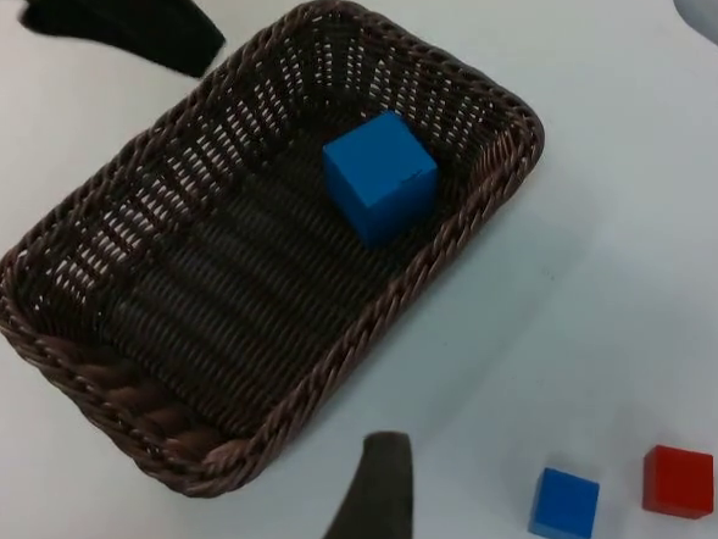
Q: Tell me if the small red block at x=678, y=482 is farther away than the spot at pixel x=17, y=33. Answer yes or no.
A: no
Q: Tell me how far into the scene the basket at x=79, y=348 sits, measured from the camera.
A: about 411 mm
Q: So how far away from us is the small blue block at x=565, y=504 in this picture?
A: about 378 mm
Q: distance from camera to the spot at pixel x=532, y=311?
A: about 459 mm
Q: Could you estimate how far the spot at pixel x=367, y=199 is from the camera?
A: about 418 mm
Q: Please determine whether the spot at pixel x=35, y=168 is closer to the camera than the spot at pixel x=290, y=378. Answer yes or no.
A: no
